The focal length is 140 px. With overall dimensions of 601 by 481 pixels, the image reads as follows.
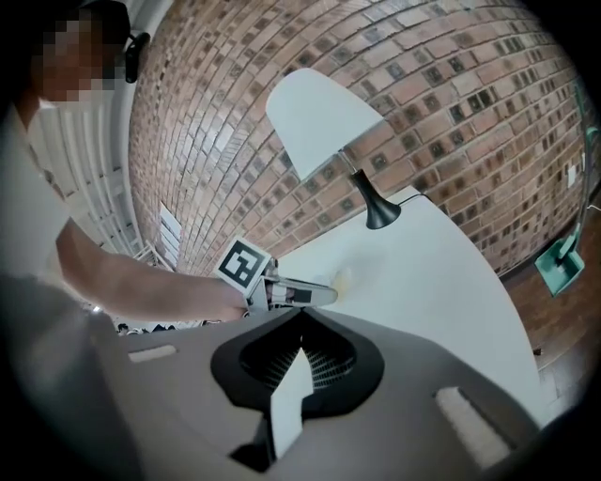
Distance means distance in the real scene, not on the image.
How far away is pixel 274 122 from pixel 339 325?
34.2 centimetres

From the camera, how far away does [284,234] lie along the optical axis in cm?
61.3

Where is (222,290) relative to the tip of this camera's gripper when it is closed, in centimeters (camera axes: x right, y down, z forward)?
(-10.8, 2.2, 7.4)

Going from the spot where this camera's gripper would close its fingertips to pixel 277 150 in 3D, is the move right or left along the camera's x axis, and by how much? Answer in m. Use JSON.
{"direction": "left", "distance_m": 0.075}

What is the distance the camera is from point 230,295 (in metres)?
0.18

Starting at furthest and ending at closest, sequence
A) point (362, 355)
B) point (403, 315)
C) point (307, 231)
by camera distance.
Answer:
point (307, 231)
point (403, 315)
point (362, 355)

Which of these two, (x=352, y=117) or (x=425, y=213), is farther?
(x=425, y=213)

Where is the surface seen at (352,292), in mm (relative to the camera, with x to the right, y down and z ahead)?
(88, 94, 232)

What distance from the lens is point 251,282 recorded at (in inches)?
7.00

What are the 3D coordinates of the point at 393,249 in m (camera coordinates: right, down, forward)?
(0.169, 0.020, 0.235)

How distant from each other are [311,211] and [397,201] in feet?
0.94

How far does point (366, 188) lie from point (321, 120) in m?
0.18

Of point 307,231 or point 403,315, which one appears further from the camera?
point 307,231

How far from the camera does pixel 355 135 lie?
0.588 ft

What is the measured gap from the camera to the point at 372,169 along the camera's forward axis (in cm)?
36.7

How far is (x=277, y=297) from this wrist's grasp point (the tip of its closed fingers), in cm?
10.0

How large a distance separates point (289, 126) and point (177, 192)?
90.7 cm

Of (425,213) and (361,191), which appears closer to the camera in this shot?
(425,213)

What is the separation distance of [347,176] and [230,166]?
453 millimetres

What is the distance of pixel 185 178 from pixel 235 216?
1.273 feet

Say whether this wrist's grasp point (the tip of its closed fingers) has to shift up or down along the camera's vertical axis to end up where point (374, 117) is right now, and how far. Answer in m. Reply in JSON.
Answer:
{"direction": "up", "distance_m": 0.248}

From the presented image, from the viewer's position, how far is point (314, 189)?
18.11 inches

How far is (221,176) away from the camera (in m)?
0.54

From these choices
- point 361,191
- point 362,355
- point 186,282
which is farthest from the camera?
point 361,191

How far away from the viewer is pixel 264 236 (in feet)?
2.16

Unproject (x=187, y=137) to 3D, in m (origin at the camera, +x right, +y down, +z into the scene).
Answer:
(-0.541, -0.476, 0.470)

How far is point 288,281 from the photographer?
0.692 ft
